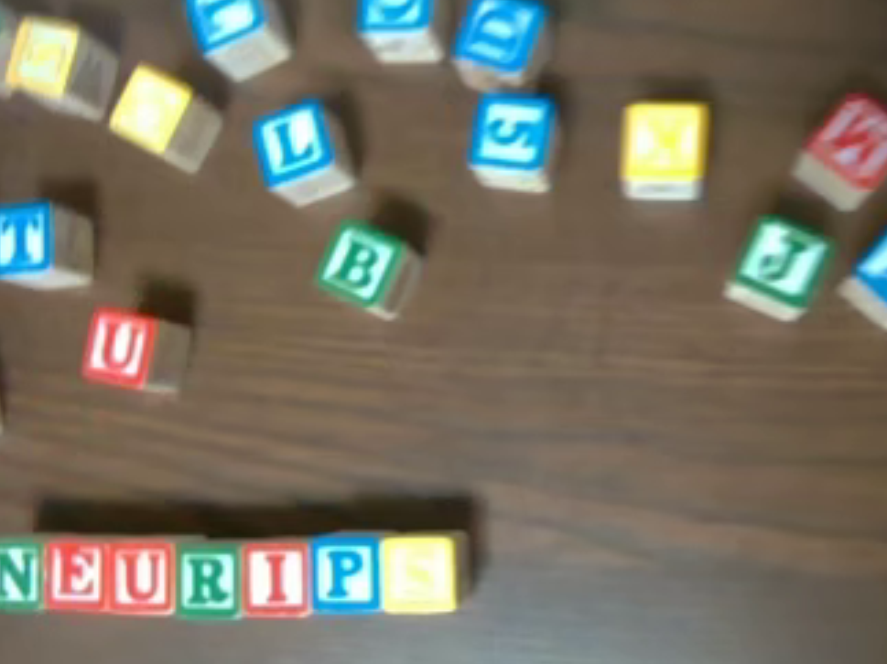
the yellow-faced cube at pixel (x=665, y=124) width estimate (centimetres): 3.1
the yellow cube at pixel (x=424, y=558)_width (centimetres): 3.3
